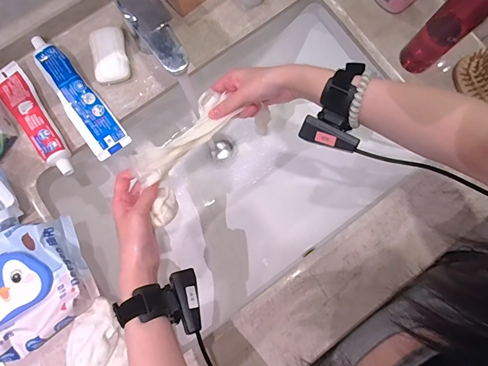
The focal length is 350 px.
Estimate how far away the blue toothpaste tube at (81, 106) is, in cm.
49.2
